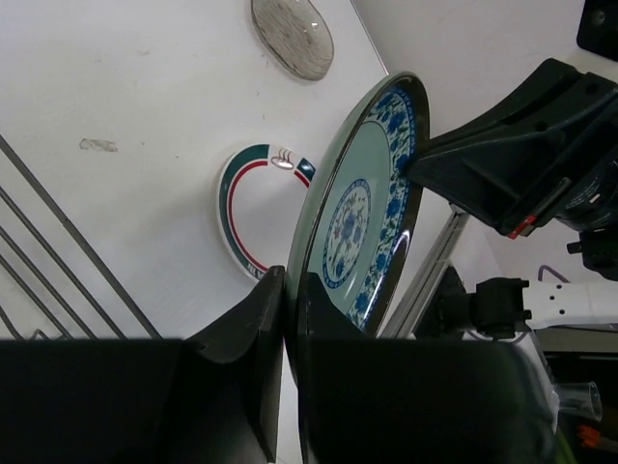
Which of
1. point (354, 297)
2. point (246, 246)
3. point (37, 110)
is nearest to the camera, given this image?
point (354, 297)

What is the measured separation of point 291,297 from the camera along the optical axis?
0.393 feet

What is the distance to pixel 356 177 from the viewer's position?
0.178 m

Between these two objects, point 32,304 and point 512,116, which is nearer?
point 512,116

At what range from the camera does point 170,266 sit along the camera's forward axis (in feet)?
1.159

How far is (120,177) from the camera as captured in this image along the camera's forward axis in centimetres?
33.8

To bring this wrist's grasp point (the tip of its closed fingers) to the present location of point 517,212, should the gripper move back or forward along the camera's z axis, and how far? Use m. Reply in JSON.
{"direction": "forward", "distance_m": 0.090}

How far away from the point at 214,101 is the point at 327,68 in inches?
8.81

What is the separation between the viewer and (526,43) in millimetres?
636

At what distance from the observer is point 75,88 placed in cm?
32.7

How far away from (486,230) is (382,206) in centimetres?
73.7

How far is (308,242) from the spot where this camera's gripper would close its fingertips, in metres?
0.040

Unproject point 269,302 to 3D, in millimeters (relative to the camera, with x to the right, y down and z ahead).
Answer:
(-11, 19, 106)

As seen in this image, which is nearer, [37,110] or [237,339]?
[237,339]

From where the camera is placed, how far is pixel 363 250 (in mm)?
211

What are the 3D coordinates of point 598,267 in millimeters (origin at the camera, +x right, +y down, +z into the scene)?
(244, 27, 316)

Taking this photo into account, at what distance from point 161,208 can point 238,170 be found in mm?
99

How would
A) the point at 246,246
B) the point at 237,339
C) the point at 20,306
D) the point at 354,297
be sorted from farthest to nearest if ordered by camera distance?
1. the point at 246,246
2. the point at 20,306
3. the point at 354,297
4. the point at 237,339

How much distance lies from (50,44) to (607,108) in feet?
1.353

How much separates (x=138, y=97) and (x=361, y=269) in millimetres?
289

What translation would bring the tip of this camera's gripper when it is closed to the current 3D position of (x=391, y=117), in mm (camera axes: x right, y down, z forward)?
(45, -72, 29)

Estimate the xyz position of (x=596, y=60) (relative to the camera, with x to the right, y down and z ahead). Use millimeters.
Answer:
(186, -113, 243)

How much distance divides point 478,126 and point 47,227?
12.51 inches

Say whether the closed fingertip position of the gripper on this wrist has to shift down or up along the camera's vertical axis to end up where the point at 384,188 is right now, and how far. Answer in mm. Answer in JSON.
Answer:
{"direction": "up", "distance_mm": 43}

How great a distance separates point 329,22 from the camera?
619 mm

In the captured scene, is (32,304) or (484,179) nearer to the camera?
(484,179)

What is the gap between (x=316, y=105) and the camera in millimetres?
550
